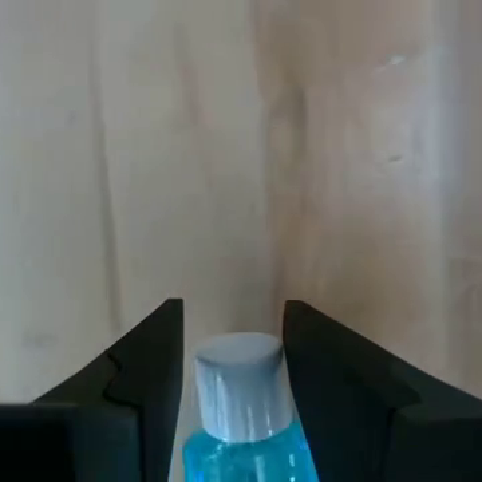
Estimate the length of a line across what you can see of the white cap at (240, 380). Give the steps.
Real span ~ 2.6 cm
Endpoints: (233, 333), (251, 440)
Span in pixels = sqrt((251 - 233)**2 + (440 - 333)**2) = 109 px
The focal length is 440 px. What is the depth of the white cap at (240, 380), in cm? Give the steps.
Distance = focal length * real span / span in pixels = 440 * 2.6 / 109 = 10.5 cm
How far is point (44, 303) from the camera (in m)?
0.128
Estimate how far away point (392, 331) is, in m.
0.112
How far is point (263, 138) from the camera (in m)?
0.112
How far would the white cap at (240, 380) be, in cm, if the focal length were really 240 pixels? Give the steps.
Distance = focal length * real span / span in pixels = 240 * 2.6 / 109 = 5.7 cm
